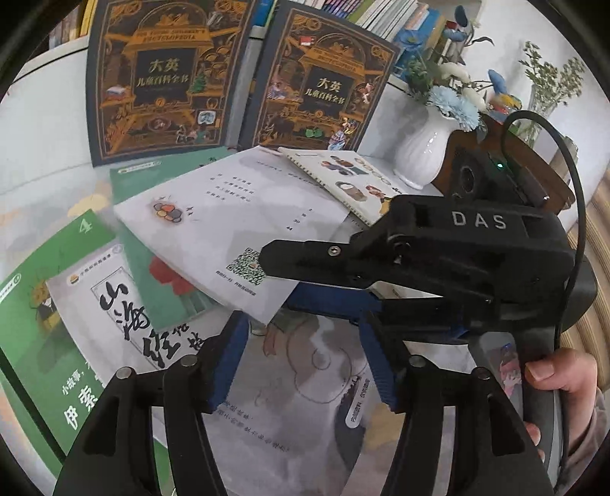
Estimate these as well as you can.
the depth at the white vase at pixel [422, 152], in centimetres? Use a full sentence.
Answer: The distance between the lens and the white vase at pixel [422, 152] is 37.3 centimetres.
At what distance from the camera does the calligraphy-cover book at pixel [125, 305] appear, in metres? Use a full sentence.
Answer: Along the camera's viewing axis, the calligraphy-cover book at pixel [125, 305] is 0.113 metres out.
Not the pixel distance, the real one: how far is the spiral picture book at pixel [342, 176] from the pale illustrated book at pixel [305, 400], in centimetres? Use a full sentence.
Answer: A string stretched from the spiral picture book at pixel [342, 176] to the pale illustrated book at pixel [305, 400] would measure 24.5 centimetres.
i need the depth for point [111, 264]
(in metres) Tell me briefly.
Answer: Point [111, 264] lies at roughly 0.127 metres from the camera.
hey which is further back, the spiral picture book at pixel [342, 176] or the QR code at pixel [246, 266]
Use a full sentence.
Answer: Between the spiral picture book at pixel [342, 176] and the QR code at pixel [246, 266], the greater distance from the camera belongs to the spiral picture book.
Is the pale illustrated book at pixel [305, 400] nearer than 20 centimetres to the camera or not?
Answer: yes
